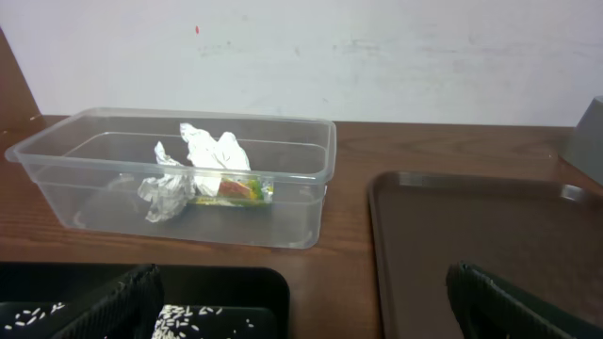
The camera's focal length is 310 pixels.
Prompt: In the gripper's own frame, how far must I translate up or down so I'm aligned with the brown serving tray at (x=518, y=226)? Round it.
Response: The TCP, moving up or down in the gripper's own frame to center on the brown serving tray at (x=518, y=226), needs to go 15 cm down.

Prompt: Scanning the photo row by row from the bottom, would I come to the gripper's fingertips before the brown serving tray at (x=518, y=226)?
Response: Yes.

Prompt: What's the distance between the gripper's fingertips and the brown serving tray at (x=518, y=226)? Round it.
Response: Around 37 cm to the brown serving tray at (x=518, y=226).

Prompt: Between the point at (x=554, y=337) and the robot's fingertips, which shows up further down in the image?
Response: In the image, the point at (x=554, y=337) appears further down.

